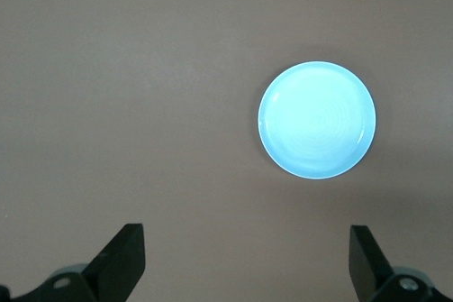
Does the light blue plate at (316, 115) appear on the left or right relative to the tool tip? Right
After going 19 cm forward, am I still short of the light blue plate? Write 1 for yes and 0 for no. 1
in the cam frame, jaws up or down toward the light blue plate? Up
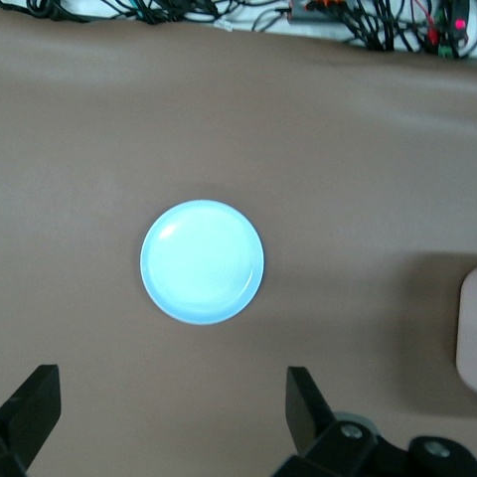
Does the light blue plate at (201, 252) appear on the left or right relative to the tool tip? Right
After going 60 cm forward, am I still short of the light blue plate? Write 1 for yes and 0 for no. 0
